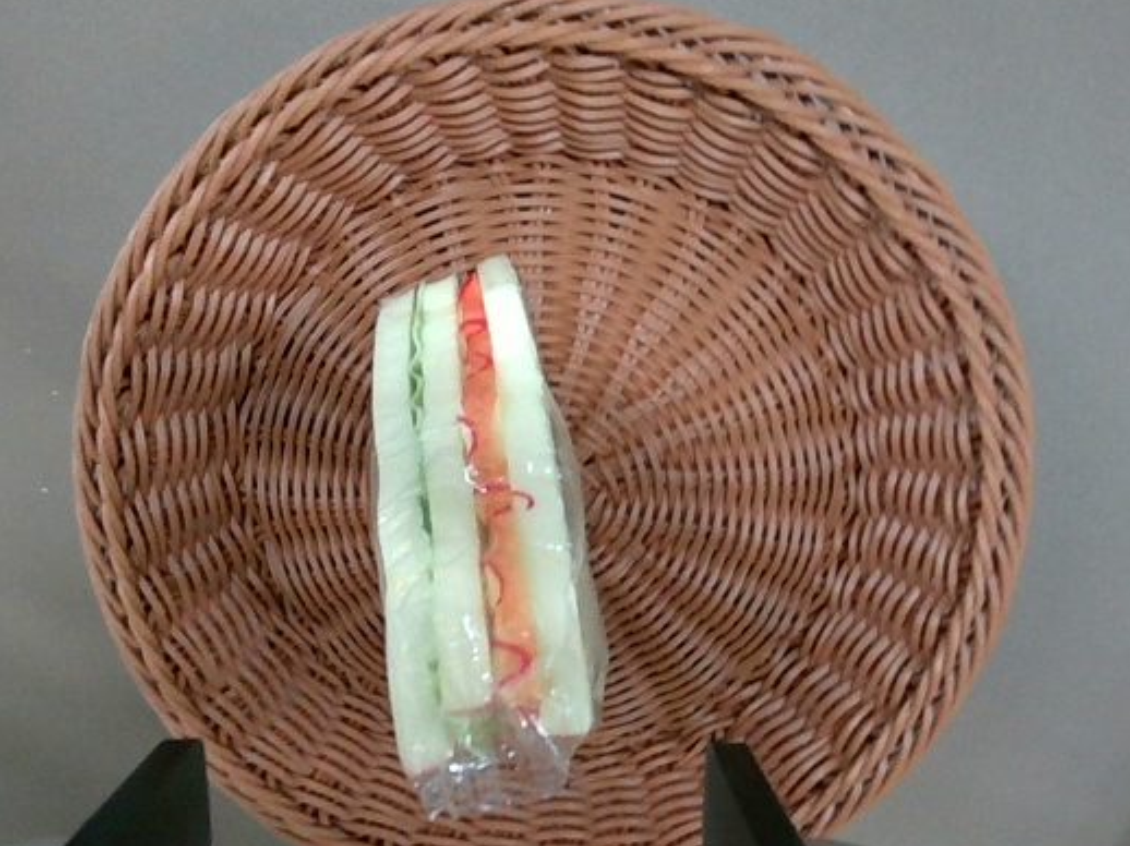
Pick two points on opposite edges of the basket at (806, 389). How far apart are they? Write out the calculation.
Actual size ~ 28.7 cm
Edge pixels: (122, 651), (979, 250)
Size in pixels = sqrt((979 - 122)**2 + (651 - 250)**2) = 946 px
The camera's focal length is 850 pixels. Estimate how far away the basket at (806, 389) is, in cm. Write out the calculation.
Distance = focal length * actual size / size in pixels = 850 * 28.7 / 946 = 25.8 cm
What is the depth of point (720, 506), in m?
0.293
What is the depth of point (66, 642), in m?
0.337
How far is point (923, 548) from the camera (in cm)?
27.0
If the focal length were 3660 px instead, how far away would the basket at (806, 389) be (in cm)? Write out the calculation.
Distance = focal length * actual size / size in pixels = 3660 * 28.7 / 946 = 111.0 cm
